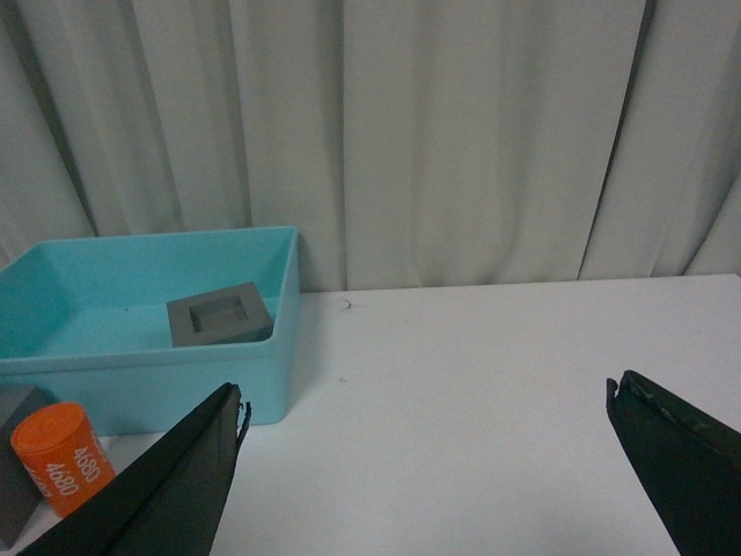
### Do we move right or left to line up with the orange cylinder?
left

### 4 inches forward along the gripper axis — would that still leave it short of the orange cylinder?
Yes

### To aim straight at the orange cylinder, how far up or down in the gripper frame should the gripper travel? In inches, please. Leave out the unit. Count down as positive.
7.3

